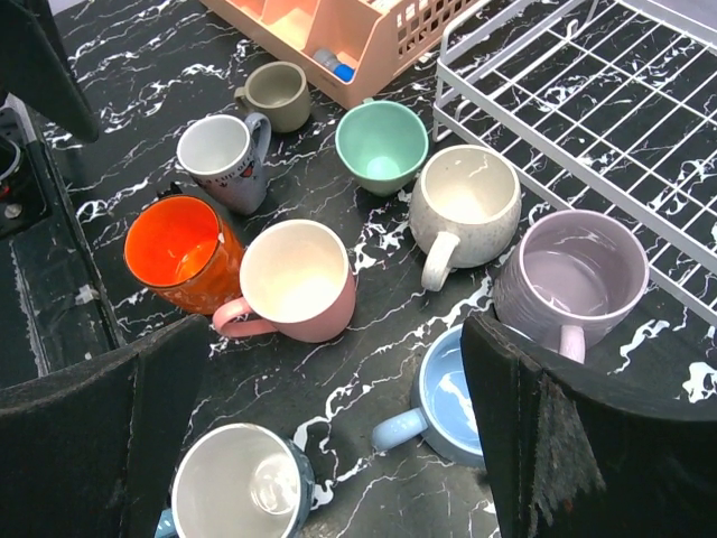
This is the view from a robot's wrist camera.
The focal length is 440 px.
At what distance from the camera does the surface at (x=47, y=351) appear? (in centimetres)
43.5
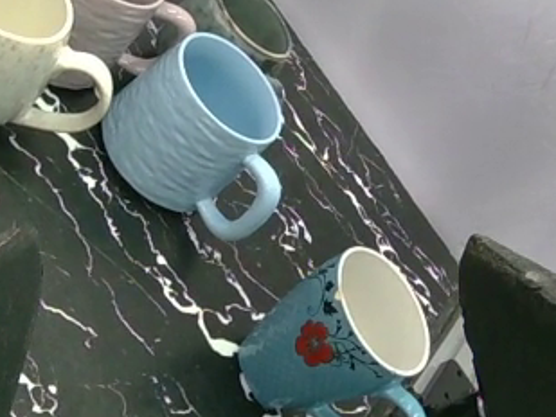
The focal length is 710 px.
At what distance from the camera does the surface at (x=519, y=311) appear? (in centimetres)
11.6
